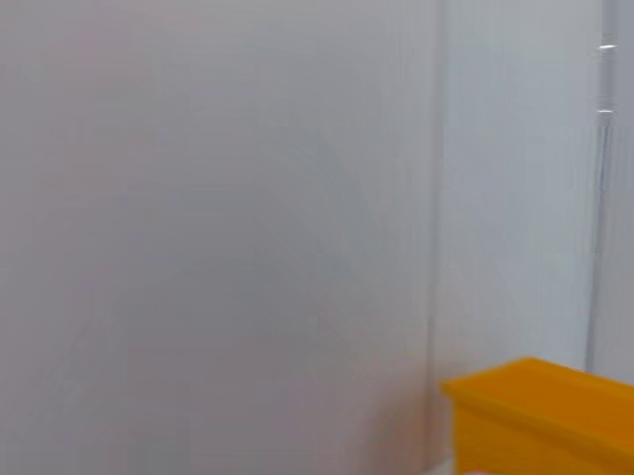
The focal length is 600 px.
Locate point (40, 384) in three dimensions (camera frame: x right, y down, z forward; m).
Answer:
(-0.147, 0.079, 0.332)

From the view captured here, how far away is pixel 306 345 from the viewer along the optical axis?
19.01 inches

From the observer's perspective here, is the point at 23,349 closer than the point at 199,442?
Yes

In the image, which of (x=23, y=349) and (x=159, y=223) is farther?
(x=159, y=223)

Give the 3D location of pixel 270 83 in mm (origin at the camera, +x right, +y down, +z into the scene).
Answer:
(-28, -111, 427)

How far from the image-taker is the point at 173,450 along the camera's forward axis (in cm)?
40.1

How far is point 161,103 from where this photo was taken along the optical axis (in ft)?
1.206

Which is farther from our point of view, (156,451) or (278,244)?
(278,244)

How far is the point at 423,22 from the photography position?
1.795 feet

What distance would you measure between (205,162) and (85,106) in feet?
0.275

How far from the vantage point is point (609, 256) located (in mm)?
863

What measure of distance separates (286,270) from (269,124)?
0.110m

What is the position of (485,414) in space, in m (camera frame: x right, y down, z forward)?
(0.138, 0.137, 0.479)

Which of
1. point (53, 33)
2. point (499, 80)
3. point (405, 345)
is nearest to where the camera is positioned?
point (53, 33)

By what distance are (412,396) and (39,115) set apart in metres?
0.435

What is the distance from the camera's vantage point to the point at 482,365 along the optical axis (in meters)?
0.699

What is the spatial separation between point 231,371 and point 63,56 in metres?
0.231

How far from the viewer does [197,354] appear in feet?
1.333

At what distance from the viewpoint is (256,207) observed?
429 millimetres

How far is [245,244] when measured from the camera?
425 mm

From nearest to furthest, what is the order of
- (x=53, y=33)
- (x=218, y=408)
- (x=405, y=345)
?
(x=53, y=33) < (x=218, y=408) < (x=405, y=345)

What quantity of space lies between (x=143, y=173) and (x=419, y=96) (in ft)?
0.961

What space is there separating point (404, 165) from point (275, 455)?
27.3 centimetres
